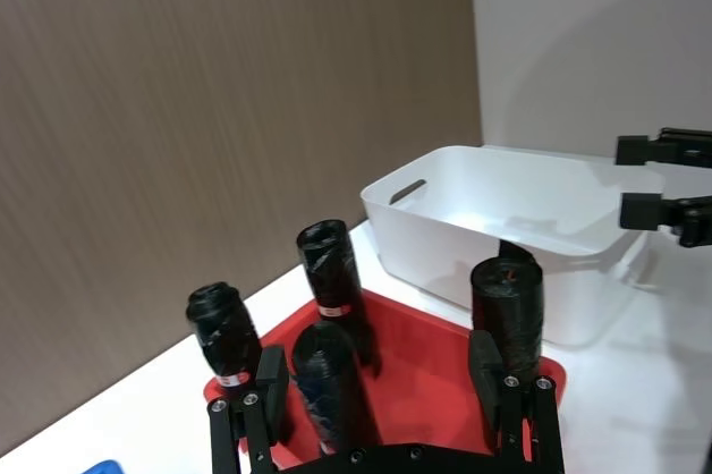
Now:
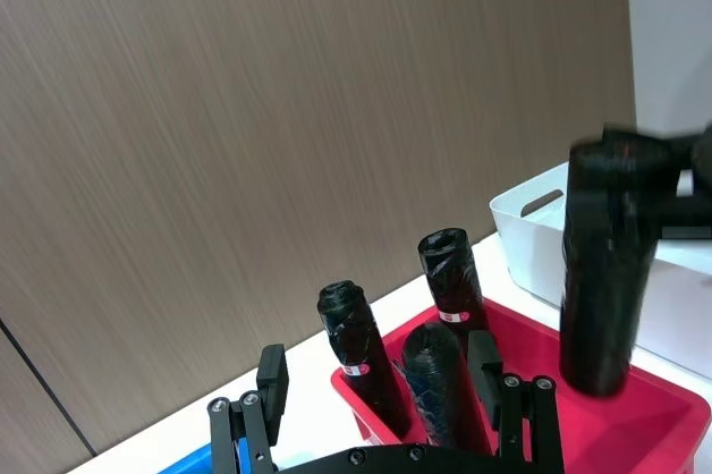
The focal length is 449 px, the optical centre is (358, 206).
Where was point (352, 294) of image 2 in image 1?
[226, 297]
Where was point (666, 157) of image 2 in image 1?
moved
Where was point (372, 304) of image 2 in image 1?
[241, 303]
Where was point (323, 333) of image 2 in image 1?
[188, 340]
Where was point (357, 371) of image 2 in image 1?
[236, 381]
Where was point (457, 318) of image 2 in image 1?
[338, 312]
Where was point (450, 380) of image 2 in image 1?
[345, 381]
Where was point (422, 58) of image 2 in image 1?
[289, 42]
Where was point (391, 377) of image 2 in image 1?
hidden
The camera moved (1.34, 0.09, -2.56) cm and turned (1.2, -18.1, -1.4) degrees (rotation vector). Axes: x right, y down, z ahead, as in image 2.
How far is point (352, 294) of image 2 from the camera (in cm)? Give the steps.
Same point in image 1: (226, 297)
Lens distortion: small
With the camera's turn undone = (226, 297) rotated by (-1.2, 18.1, 1.4) degrees = (369, 302)
Shift in x = 369 - 352 = 17 px
Pixels from centre = 369 - 358 = 11 px
Depth = (focal length · move right - pixels from centre · move ahead) / shift = (449 · 1.34 - 11 · (-2.56)) / 17 = (601.66 - (-28.16)) / 17 = 629.82 / 17 = 37.0 cm
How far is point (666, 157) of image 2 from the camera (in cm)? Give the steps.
Same point in image 1: it moved, so can't triangulate
Depth ≈ 21.1 cm
